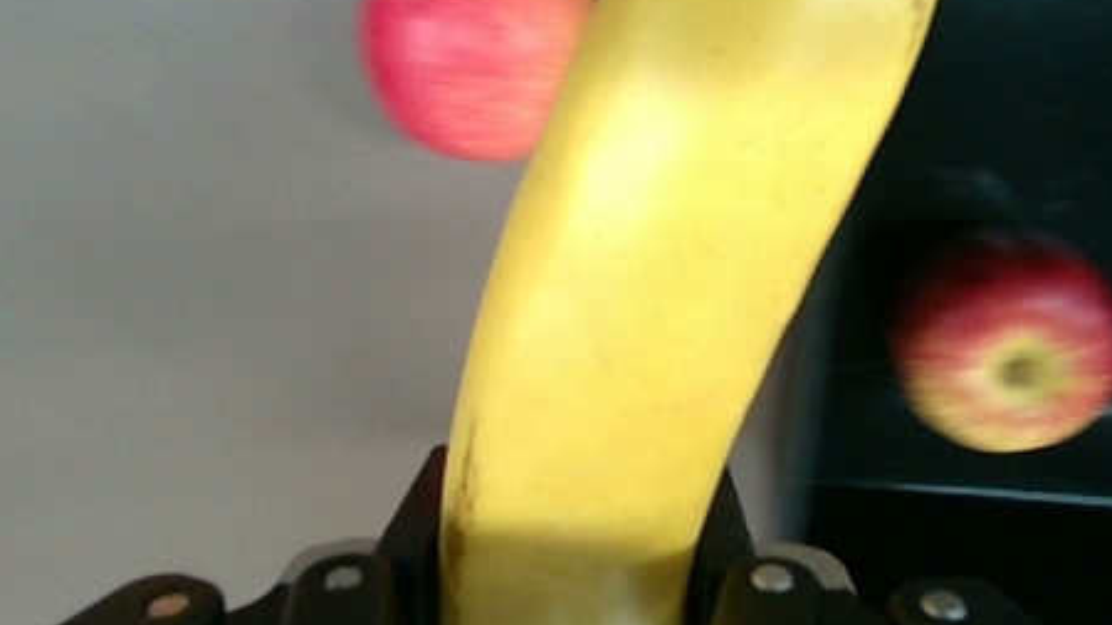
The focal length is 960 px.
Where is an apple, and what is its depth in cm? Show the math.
Position in the image: (1011, 344)
Endpoints: (1011, 243), (1011, 450)
Span in the image = 450 - 243 = 207 px
Actual span ≈ 6.9 cm
Depth = focal length · actual span / span in the image = 960 · 6.9 / 207 = 32.0 cm
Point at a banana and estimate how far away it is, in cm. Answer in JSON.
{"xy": [678, 233], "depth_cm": 11.0}
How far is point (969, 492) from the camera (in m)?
0.397
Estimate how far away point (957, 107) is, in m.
0.348
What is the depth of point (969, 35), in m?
0.340
